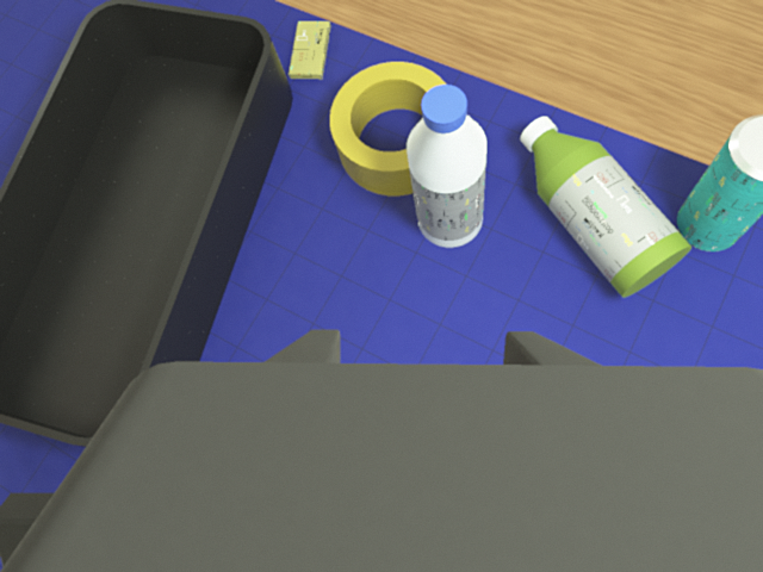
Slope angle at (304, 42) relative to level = 0°
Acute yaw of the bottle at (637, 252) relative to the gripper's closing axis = 58°
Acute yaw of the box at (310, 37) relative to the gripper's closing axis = 84°
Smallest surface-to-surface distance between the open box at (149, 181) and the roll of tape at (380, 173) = 59 mm
